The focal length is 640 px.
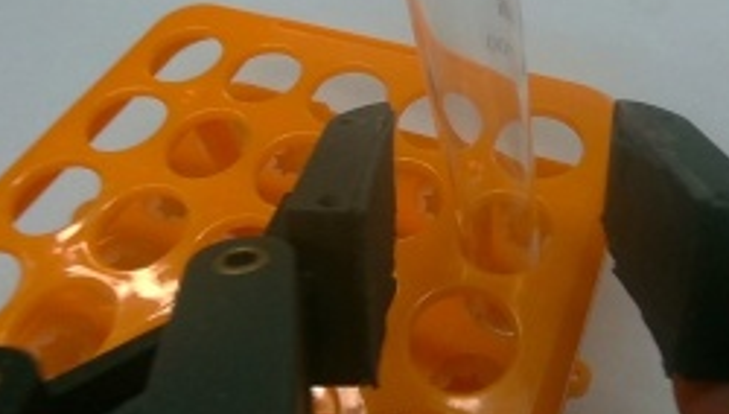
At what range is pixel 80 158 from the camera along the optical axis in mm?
146

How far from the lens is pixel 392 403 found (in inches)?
4.04

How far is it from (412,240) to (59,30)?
0.664 feet

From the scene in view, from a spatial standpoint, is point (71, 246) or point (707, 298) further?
point (71, 246)

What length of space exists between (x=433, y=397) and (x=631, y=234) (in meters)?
0.04

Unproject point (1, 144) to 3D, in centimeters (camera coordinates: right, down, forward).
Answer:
(-11.8, -2.1, 22.7)

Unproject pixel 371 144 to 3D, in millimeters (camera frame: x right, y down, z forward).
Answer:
(1, -9, 89)

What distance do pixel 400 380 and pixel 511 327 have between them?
0.066ft

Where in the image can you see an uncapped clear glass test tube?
(465,33)

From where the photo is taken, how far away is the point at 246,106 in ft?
0.48

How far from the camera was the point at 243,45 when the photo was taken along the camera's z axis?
16.1 cm

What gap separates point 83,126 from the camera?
153mm

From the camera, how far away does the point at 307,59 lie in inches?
6.06

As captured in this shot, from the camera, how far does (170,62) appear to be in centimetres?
16.8

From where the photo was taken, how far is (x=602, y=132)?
0.13 meters

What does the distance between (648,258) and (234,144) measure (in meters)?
0.09

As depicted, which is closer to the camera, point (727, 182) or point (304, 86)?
point (727, 182)

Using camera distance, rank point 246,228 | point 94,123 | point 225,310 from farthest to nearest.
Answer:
point 94,123 > point 246,228 > point 225,310
